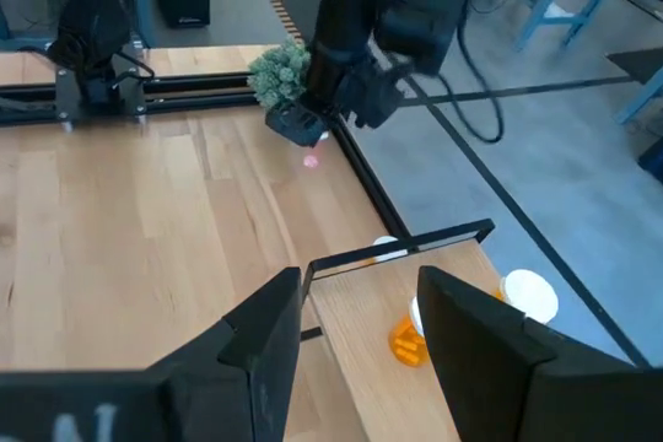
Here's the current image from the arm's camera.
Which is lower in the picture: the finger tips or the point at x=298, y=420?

the point at x=298, y=420

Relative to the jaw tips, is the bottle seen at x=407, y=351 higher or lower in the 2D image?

lower

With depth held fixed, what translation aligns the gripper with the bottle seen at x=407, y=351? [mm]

right by 55 mm and down by 165 mm

